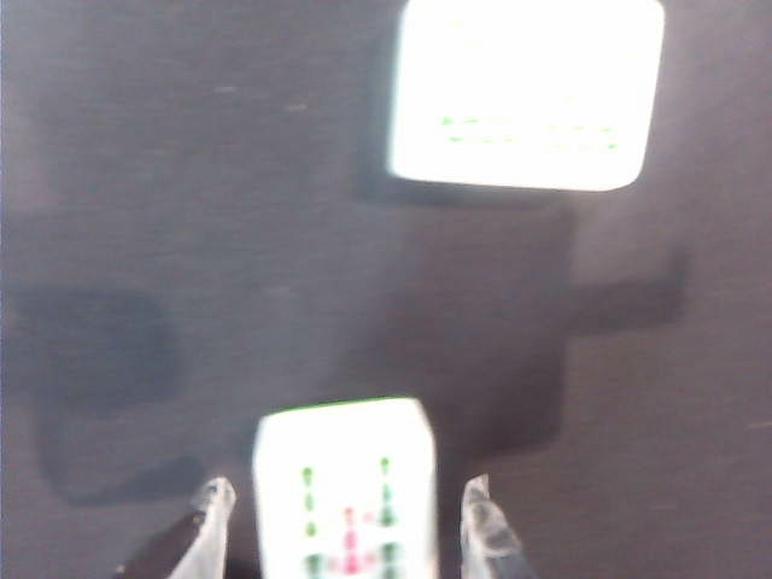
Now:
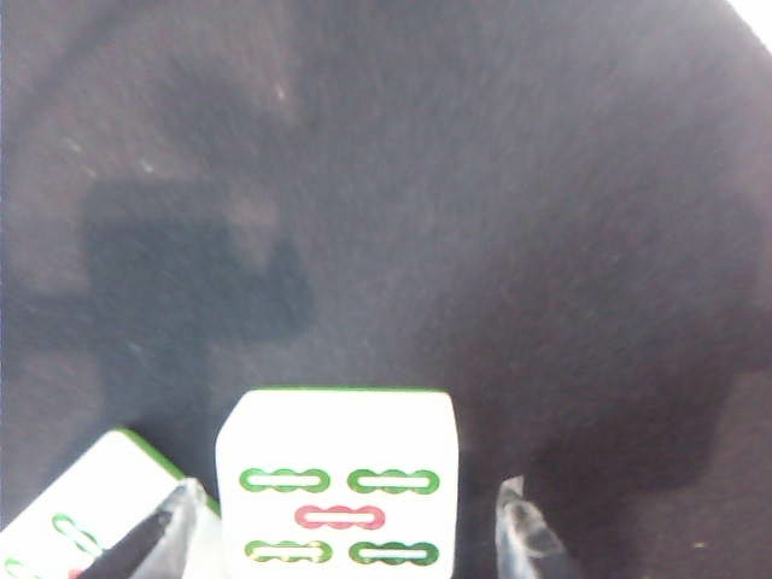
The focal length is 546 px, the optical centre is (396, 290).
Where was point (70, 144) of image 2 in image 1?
[218, 85]
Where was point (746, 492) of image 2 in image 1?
out of view
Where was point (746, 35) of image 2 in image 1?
out of view
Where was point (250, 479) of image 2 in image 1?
moved
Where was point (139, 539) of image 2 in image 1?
on the gripper
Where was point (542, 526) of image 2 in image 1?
on the gripper
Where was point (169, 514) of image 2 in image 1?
on the gripper
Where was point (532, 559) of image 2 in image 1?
on the gripper
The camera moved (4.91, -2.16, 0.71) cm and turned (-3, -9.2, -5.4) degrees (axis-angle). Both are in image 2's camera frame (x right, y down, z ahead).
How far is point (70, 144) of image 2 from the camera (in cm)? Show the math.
In image 1: (218, 85)
Lens distortion: small
Without the rotation = (218, 85) rotated by (3, 9.2, 5.4) degrees = (329, 48)
Shift in x = 329 - 70 = 259 px
Pixels from centre = 329 - 396 = -67 px
Depth = (focal length · move right - pixels from centre · move ahead) / shift = (546 · 4.91 - (-67) · 0.71) / 259 = (2680.86 - (-47.57)) / 259 = 2728.43 / 259 = 10.5 cm
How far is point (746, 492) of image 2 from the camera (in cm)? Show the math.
In image 1: out of view, so can't triangulate
Depth ≈ 12.1 cm
